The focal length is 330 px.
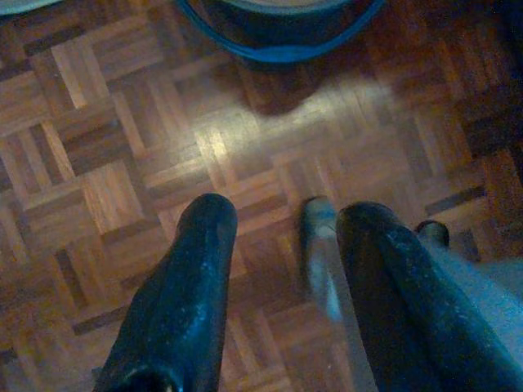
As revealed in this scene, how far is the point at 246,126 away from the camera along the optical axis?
2.076ft

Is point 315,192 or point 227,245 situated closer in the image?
point 227,245

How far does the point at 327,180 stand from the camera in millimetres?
635

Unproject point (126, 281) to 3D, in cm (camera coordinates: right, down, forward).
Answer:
(-26.6, 16.7, 64.9)

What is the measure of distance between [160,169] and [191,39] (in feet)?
0.832

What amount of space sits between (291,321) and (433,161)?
41.6 centimetres

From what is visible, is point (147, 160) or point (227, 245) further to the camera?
point (147, 160)

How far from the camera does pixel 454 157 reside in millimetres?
634

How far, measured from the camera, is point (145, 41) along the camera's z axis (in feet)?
2.039

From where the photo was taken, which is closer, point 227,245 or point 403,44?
point 227,245

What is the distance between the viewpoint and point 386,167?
633mm

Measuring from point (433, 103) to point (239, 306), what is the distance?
0.545 metres

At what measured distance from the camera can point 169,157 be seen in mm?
637

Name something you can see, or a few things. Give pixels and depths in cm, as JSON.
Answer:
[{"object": "parquet floor", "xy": [114, 147], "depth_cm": 63.7}]

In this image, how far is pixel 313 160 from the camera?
0.633 meters

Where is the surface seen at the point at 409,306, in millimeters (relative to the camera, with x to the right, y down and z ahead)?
(27, 20, 61)

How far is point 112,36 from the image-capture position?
0.621 m

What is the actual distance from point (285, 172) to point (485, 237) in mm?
417
